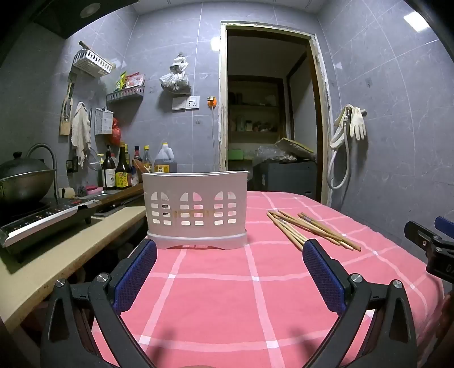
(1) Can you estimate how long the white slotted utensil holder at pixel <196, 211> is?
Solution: around 174 mm
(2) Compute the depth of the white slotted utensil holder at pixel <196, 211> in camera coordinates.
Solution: About 268 mm.
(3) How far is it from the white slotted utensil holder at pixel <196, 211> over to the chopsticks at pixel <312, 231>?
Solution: 245 mm
